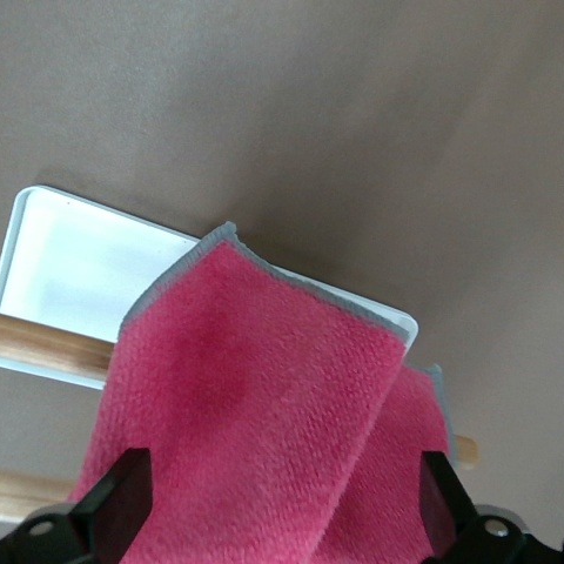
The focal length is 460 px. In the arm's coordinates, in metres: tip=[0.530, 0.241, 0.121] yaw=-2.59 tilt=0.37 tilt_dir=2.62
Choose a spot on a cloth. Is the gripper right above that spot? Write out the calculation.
Cloth: at (284, 422)
Where the gripper would land: (287, 459)
Error right in the image: about 0.000 m
Error up in the image: about 0.025 m
Image right, in the arm's axes = (cos(yaw), sin(yaw)) = (cos(-2.59), sin(-2.59)) = (-0.852, -0.524)
Image up, in the arm's axes = (-sin(yaw), cos(yaw)) = (0.524, -0.852)
Move = error right * image right + error up * image up = 0.000 * (-0.852, -0.524) + 0.025 * (0.524, -0.852) = (0.013, -0.021) m
New position = tip + move = (0.530, 0.241) + (0.013, -0.021) = (0.543, 0.220) m
Distance to move = sqrt(0.013^2 + (-0.021)^2) = 0.025 m
Lined up (within 0.02 m)? 0.025 >= 0.02, so no
